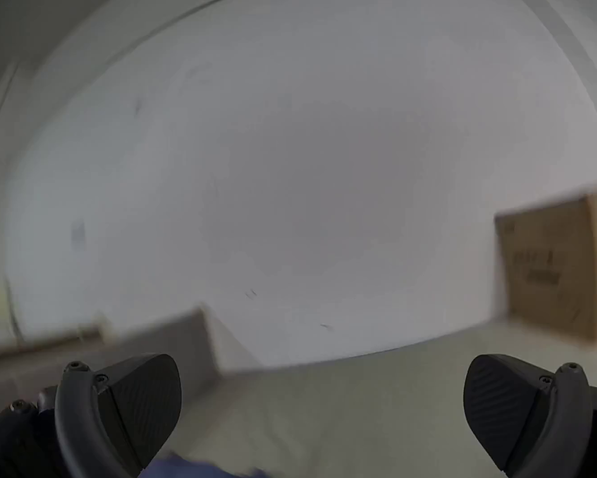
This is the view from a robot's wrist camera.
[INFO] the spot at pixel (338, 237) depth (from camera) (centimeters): 114.9
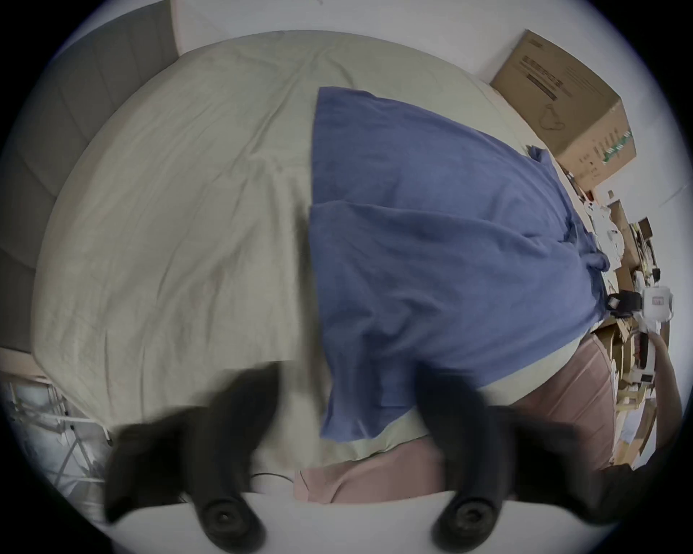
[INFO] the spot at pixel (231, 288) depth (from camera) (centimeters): 12.6
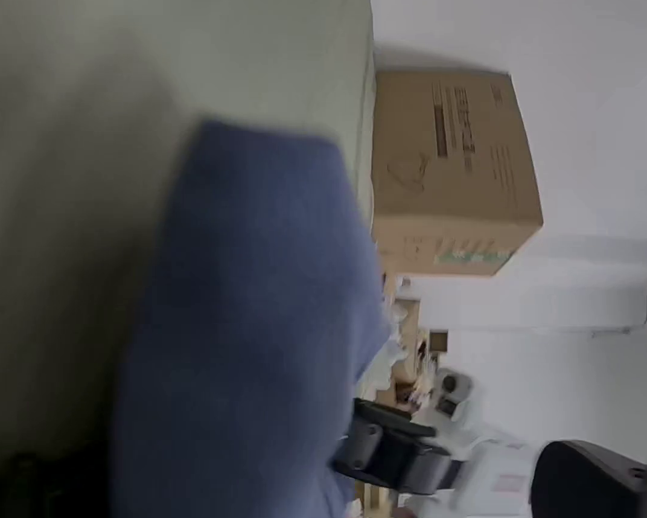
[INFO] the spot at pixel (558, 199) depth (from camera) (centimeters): 177.6
